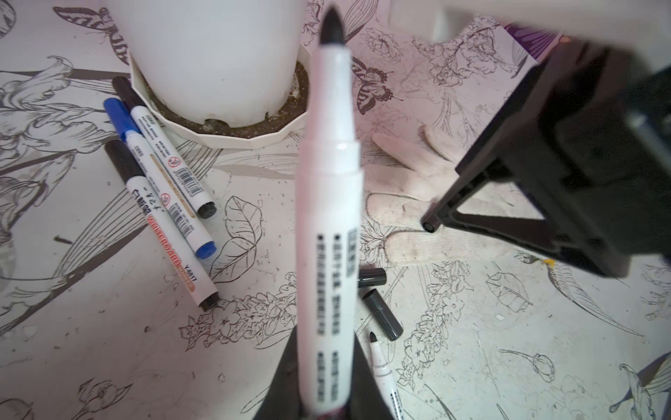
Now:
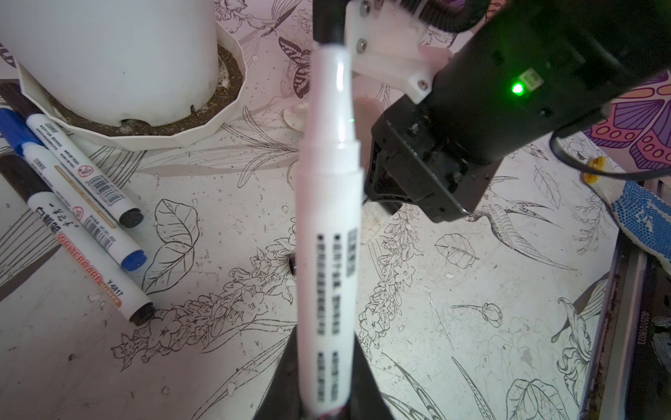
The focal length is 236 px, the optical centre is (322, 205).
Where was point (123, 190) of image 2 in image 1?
[201, 183]
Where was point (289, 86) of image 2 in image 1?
[353, 102]
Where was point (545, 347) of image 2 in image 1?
[601, 415]
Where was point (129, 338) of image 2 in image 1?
[194, 321]
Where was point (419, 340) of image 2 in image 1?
[463, 379]
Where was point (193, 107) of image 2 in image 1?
[267, 114]
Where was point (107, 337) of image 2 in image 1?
[177, 317]
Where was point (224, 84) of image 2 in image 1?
[295, 94]
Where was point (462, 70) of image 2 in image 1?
moved
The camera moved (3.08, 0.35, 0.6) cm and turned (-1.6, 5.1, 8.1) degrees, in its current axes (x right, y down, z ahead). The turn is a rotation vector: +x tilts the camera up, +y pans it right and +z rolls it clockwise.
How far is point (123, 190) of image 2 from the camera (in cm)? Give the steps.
Same point in image 1: (201, 183)
Lens distortion: small
Without the rotation = (201, 183) rotated by (1.6, -5.1, -8.1) degrees = (170, 195)
Shift in x = 170 - 123 = 47 px
Pixels from centre = 170 - 322 = -152 px
Depth = (focal length · move right - pixels from centre · move ahead) / shift = (236 · 3.08 - (-152) · 0.6) / 47 = (726.88 - (-91.2)) / 47 = 818.08 / 47 = 17.4 cm
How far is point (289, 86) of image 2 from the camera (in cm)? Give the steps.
Same point in image 1: (353, 102)
Lens distortion: small, but non-square pixels can throw off triangulation
Depth by eye ≈ 25.9 cm
